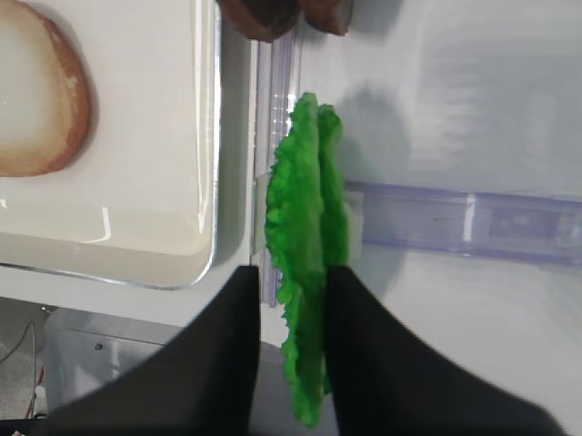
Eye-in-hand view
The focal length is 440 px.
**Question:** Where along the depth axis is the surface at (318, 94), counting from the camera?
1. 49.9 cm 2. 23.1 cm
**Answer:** 2.

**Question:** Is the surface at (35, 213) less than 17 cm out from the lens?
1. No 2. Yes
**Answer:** 1.

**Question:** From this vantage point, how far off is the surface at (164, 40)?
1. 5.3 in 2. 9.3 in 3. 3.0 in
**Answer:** 2.

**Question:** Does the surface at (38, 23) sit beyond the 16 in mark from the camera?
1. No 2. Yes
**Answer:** 1.

